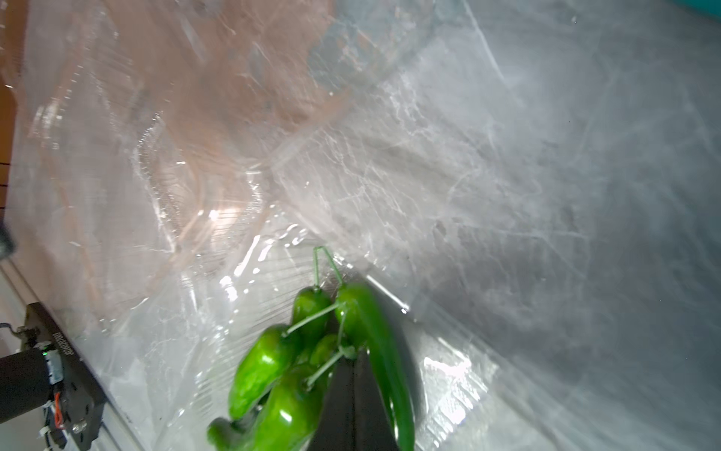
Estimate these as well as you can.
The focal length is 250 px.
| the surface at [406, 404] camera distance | 0.118 metres |
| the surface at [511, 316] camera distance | 0.115 metres |
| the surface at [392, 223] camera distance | 0.138 metres |
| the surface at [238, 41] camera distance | 0.186 metres |
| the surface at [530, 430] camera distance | 0.113 metres |
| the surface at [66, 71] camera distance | 0.308 metres |
